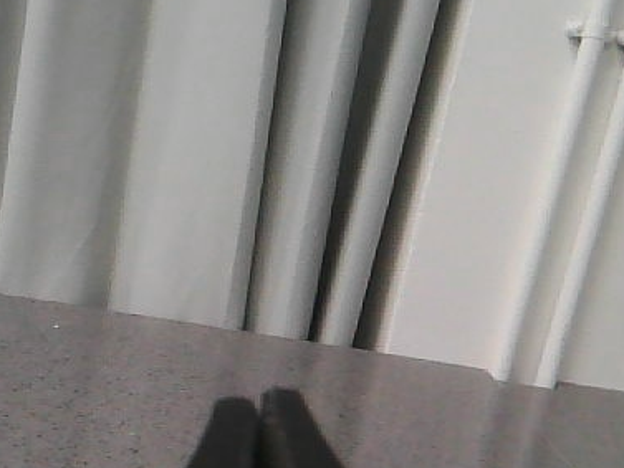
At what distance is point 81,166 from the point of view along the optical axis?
747 millimetres

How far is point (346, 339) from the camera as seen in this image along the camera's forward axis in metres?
0.826

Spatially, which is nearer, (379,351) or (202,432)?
(202,432)

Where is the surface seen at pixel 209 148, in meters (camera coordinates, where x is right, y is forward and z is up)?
(-0.097, 0.756, 0.081)

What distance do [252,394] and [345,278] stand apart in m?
0.195

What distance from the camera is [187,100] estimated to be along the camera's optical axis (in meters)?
0.754

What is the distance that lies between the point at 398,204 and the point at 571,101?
0.186m

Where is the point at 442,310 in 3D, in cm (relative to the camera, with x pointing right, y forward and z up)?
(13.0, 82.1, -7.6)

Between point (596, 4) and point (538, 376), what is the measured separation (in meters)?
0.362

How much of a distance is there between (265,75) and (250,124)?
0.154 ft

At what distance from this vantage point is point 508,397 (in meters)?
0.774

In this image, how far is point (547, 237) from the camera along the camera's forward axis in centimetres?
79.5

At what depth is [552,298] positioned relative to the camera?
821 millimetres

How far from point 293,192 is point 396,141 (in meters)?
0.110

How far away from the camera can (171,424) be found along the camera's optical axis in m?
0.573

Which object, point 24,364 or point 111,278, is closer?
point 24,364

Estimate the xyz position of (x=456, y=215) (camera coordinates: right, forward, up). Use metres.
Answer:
(0.140, 0.799, 0.018)

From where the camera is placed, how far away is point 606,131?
784mm

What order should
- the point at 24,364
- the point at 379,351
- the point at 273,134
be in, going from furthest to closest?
the point at 379,351, the point at 273,134, the point at 24,364

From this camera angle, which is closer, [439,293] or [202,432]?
[202,432]

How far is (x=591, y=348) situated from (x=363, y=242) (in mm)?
262

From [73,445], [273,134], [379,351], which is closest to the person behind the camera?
[73,445]

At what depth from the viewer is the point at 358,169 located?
796 mm
